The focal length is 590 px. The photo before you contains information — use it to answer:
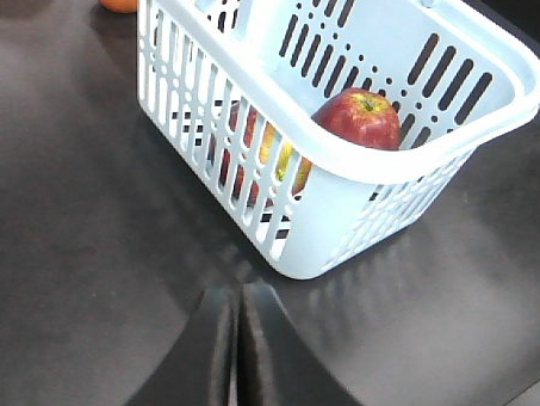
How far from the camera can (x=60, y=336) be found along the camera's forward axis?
0.376 m

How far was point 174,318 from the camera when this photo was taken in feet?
1.321

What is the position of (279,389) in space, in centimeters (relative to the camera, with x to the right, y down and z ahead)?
(0.1, 2.5, 8.0)

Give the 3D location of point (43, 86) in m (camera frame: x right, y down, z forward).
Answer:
(-0.205, -0.105, 0.520)

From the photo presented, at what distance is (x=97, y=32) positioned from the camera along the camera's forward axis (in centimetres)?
58.8

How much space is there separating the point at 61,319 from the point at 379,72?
1.053ft

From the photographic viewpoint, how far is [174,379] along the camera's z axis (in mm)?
82

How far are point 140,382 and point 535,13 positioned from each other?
686mm

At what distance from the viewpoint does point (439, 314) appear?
456 millimetres

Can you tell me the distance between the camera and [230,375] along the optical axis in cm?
9.2

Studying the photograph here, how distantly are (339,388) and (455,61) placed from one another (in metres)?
0.410

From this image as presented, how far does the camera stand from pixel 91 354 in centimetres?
37.3

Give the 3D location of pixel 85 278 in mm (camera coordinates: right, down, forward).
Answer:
(-128, 53, 406)

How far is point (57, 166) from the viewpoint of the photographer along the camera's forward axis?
0.464 meters

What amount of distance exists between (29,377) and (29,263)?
8.3cm

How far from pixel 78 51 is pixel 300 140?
0.336 m

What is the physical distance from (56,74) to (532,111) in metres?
0.398

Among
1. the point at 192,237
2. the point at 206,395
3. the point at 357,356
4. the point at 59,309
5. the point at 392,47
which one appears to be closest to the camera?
the point at 206,395

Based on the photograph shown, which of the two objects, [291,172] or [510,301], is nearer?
[291,172]

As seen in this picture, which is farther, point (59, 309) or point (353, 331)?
point (353, 331)

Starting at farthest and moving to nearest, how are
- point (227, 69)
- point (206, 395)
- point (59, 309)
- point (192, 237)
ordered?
point (192, 237), point (59, 309), point (227, 69), point (206, 395)

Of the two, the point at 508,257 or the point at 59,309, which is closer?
the point at 59,309

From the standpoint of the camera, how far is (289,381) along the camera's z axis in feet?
0.269
